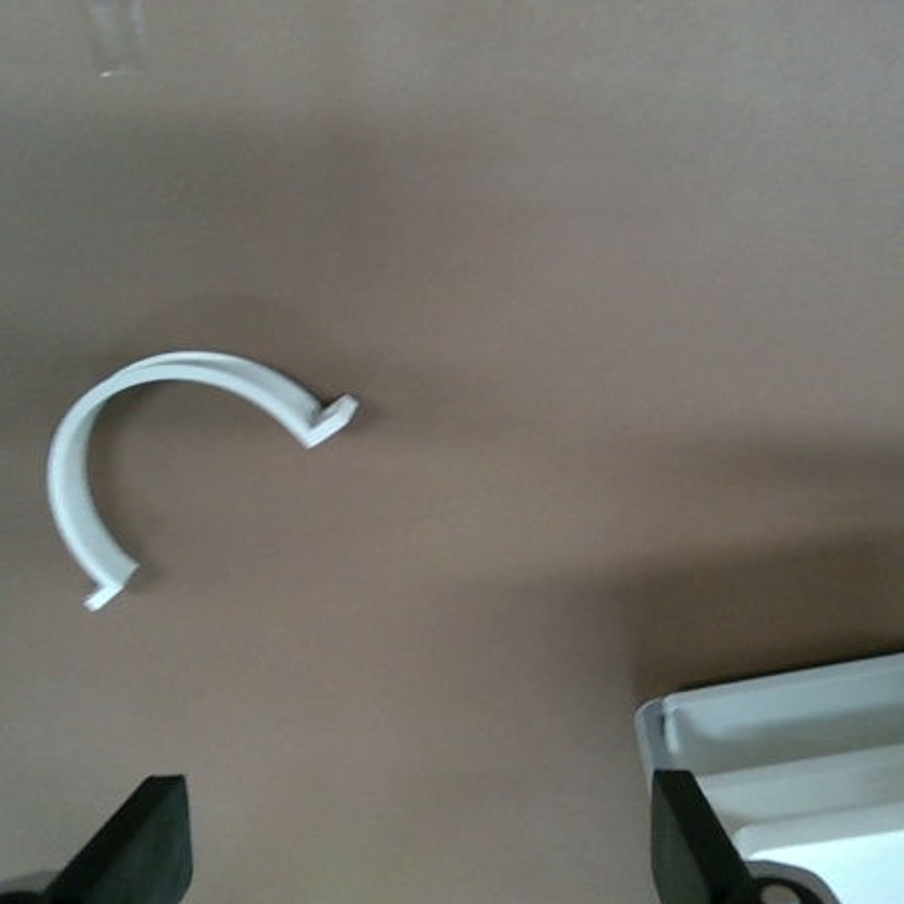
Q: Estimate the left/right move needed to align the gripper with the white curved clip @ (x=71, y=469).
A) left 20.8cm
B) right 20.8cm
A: A
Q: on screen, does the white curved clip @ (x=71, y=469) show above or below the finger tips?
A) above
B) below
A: A
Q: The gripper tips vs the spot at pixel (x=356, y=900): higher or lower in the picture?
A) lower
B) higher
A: B
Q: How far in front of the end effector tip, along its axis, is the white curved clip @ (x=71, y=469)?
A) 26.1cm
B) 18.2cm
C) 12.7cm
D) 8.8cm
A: A
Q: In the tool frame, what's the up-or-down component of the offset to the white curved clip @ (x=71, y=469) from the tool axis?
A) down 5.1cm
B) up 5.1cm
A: B
